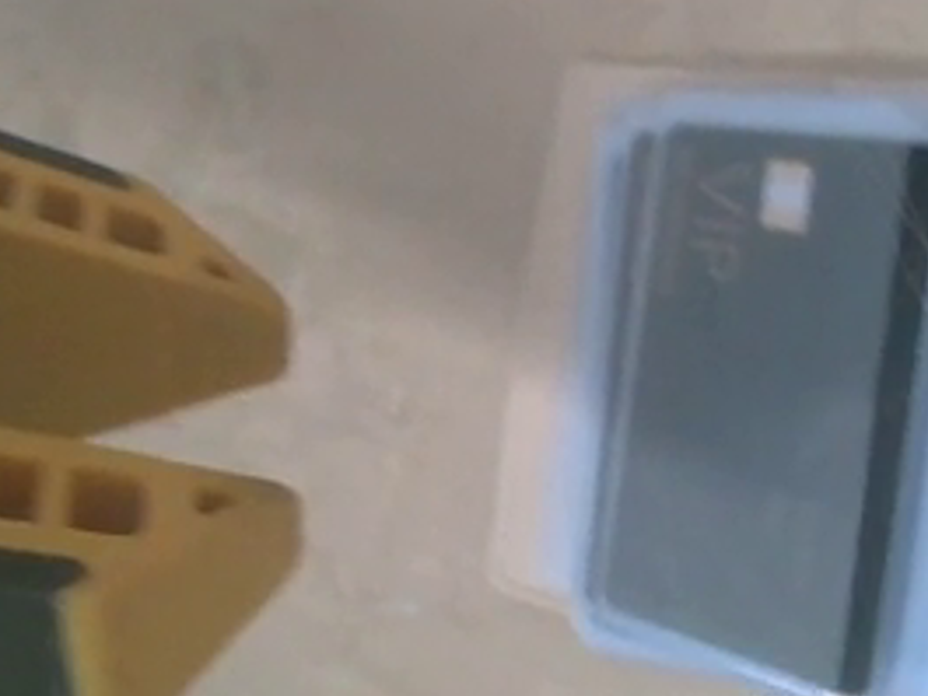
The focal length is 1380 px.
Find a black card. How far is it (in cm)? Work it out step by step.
Pixel: (765, 389)
Endpoints: (721, 653), (791, 130)
Span in the image = sqrt((791 - 721)**2 + (653 - 130)**2) = 528 px
True span ~ 8.9 cm
Distance = focal length * true span / span in the image = 1380 * 8.9 / 528 = 23.3 cm
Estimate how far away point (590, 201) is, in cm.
26.9
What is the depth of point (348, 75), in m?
0.320
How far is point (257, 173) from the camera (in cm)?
33.9
